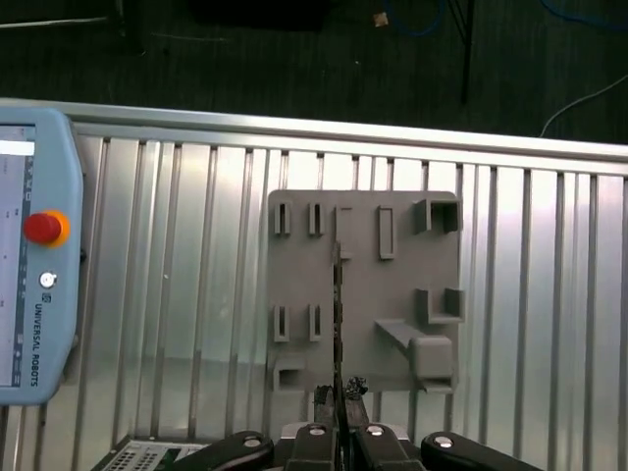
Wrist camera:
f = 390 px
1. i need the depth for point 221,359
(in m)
Approx. 0.418 meters.
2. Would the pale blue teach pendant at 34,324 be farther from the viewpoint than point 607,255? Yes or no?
No.
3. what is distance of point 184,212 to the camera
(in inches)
Approx. 16.7 inches.
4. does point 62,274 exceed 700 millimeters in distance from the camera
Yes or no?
No.
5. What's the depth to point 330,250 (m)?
Approx. 0.421 meters.
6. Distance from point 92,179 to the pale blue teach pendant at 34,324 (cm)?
Approx. 15.9 centimeters.
